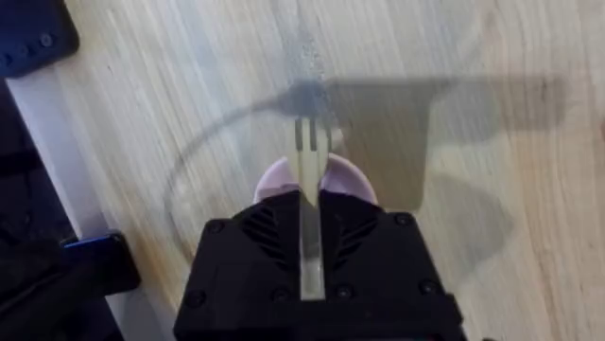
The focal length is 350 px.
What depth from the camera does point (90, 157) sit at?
253 mm

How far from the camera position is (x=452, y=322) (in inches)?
3.75

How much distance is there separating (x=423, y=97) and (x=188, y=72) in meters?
0.148

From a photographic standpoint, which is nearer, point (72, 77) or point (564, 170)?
point (564, 170)

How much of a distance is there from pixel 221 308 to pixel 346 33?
16.3 centimetres

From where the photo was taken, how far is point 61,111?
248 mm

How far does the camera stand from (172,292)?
0.877 feet

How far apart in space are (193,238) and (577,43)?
264mm

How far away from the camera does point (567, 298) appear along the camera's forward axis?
0.701ft

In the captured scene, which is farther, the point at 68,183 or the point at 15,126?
the point at 15,126

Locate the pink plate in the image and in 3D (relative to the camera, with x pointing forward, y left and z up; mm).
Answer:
(342, 175), at (215, -22, -6)

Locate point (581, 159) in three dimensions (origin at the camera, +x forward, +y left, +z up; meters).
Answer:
(0.195, -0.155, 0.003)

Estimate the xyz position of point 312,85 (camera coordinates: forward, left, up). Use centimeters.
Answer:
(21.3, -0.4, 4.9)

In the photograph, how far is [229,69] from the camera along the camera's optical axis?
0.220 meters

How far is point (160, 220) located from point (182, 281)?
0.167ft

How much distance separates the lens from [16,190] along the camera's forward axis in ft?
4.109

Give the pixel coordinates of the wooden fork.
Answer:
(307, 151)

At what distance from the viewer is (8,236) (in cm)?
130.5

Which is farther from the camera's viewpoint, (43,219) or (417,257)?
(43,219)
